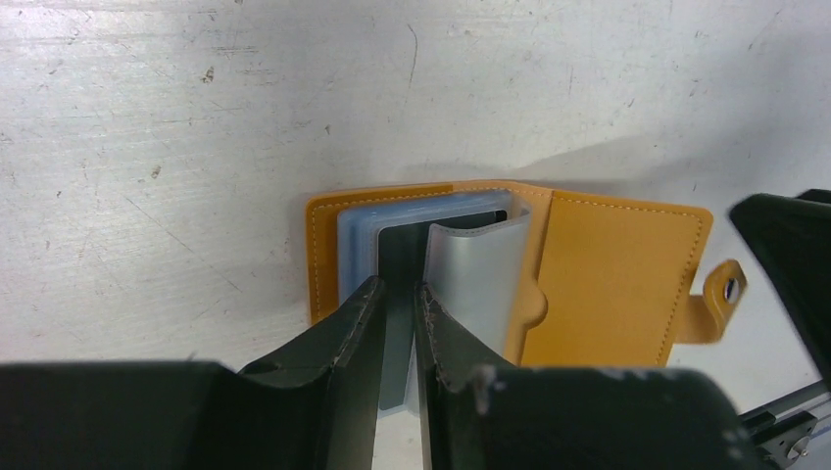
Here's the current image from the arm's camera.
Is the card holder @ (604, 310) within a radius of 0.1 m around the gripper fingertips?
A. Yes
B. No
A. Yes
